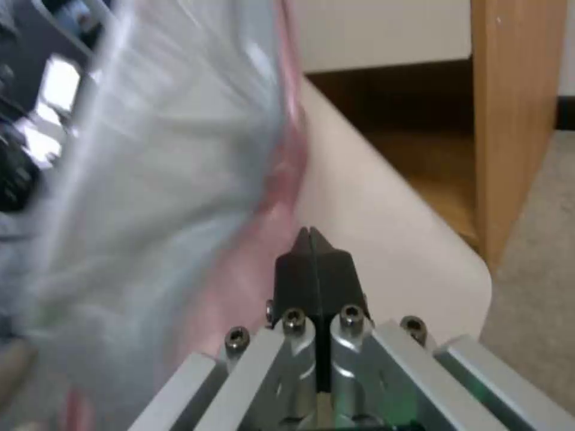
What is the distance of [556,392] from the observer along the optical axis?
34.9 cm
